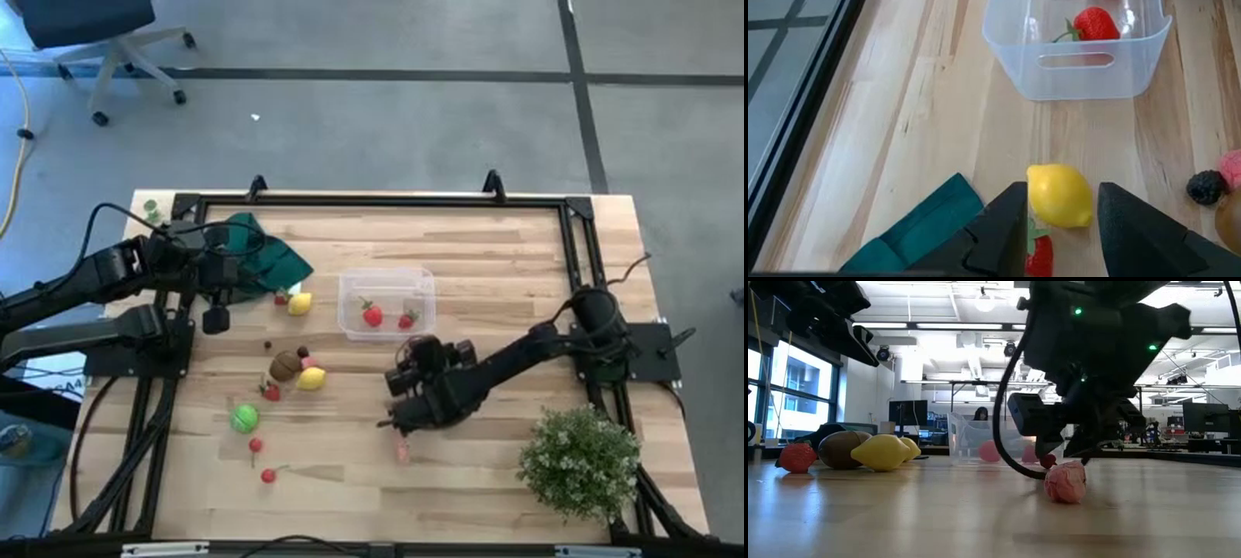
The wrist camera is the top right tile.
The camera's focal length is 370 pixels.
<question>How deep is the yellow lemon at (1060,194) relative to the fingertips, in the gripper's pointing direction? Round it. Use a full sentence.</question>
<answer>Projected onto the approach axis, the distance from the fingertips to the yellow lemon at (1060,194) comes to 13 cm.</answer>
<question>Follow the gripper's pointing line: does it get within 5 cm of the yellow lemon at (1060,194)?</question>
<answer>No</answer>
